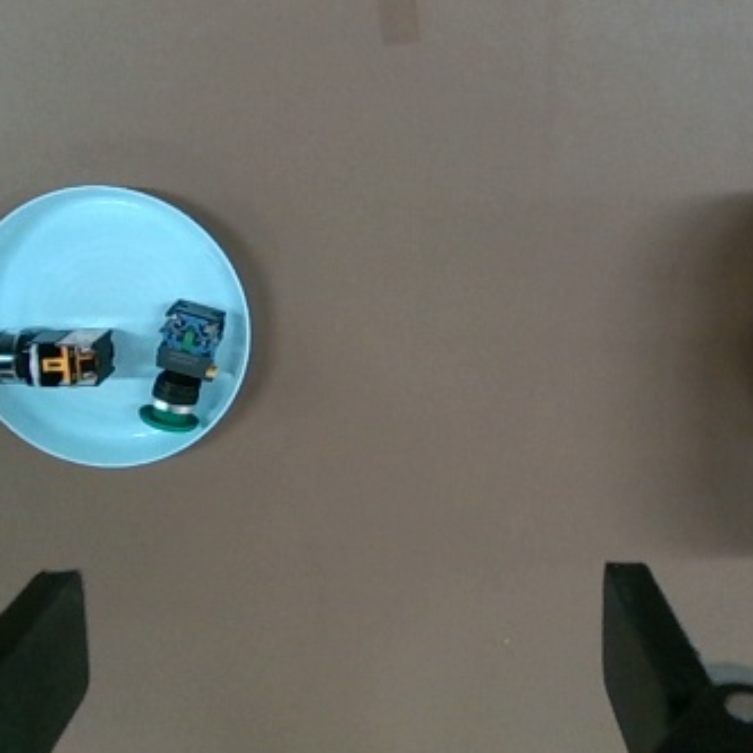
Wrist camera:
quick check: the teal-topped switch seen at x=186, y=362 to the left of gripper? Yep.
The teal-topped switch seen at x=186, y=362 is the target. Which way does the orange switch seen at x=50, y=362 have to move in the image to reach it, right or left? Right.
Assuming the teal-topped switch seen at x=186, y=362 stays put, should the blue plate seen at x=105, y=243 be carried down or up in the picture to reach it? Down.
From the orange switch seen at x=50, y=362 to the blue plate seen at x=105, y=243: what is the 3D move in camera-relative left/right, up/down and forward/back? Right by 1.0 inches; up by 2.9 inches; forward by 0.9 inches.
